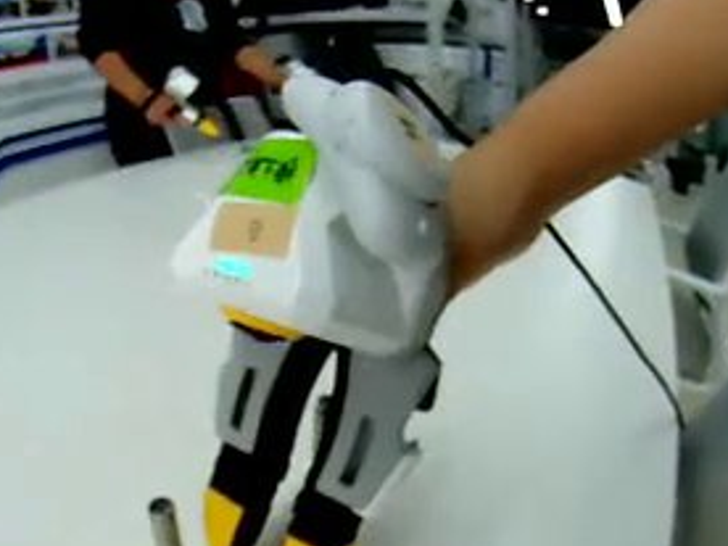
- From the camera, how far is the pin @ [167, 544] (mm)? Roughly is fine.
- 196 mm.
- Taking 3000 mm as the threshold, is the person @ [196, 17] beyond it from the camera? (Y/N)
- N.
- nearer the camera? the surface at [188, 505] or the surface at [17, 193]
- The surface at [188, 505].
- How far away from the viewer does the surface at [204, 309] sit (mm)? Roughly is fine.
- 506 mm.
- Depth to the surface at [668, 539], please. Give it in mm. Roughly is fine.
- 274 mm.
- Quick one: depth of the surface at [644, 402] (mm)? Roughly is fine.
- 410 mm.
